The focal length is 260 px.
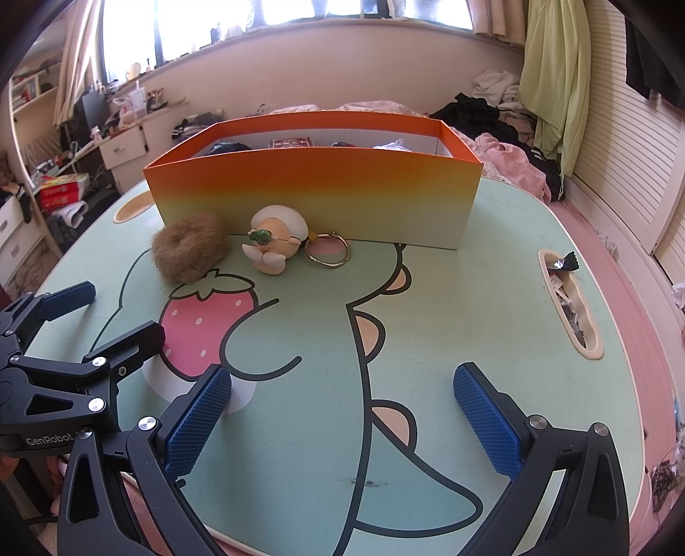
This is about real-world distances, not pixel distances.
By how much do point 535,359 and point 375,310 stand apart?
11.0 cm

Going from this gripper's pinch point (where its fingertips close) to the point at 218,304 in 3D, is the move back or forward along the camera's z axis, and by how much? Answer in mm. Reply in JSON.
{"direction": "forward", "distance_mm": 30}

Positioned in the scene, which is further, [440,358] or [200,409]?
[440,358]

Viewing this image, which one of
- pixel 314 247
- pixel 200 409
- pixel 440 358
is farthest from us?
pixel 314 247

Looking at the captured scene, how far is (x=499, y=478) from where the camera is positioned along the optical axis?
0.286ft

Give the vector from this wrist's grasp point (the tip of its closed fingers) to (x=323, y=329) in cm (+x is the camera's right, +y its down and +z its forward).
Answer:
(-1.2, -1.3, 1.8)

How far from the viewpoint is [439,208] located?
6.51 inches

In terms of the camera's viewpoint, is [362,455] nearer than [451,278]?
Yes

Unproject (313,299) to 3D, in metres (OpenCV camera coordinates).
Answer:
(-0.018, 0.007, 0.163)

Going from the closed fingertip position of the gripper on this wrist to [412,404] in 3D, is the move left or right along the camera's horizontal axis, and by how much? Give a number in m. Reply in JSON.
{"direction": "right", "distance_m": 0.034}

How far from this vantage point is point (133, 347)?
0.10 meters

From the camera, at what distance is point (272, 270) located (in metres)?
0.17

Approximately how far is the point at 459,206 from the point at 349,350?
12.0 cm

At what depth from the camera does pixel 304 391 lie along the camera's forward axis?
0.12 m

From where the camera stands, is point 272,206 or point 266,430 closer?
point 266,430

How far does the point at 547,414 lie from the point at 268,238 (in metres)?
0.20

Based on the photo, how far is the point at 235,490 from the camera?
0.09 metres

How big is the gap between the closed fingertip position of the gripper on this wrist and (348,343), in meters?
0.01

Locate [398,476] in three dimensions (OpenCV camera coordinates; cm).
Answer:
(2.5, 8.4, 9.4)

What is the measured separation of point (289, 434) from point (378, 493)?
50 millimetres

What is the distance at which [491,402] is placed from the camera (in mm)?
83

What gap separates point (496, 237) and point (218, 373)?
0.24 meters

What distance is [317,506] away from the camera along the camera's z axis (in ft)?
0.28

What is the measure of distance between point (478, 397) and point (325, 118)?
275 mm

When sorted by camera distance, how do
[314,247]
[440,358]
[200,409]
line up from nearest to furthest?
[200,409] < [440,358] < [314,247]

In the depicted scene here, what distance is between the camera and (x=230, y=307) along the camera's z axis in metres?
0.16

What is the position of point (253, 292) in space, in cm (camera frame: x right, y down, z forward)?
(-5.8, 0.3, 16.6)
